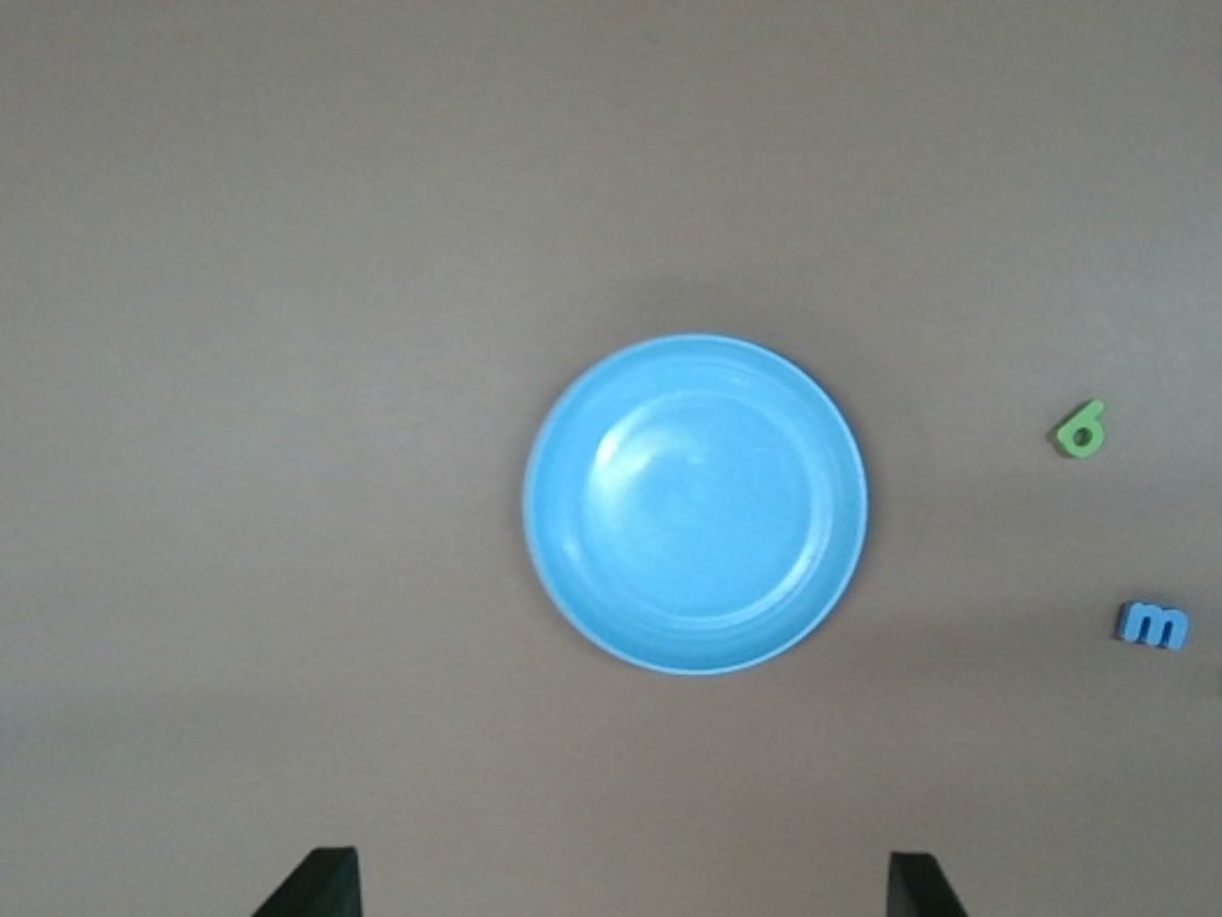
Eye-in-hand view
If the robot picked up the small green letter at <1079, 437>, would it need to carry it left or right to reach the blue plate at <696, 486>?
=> left
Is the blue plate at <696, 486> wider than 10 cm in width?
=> Yes.
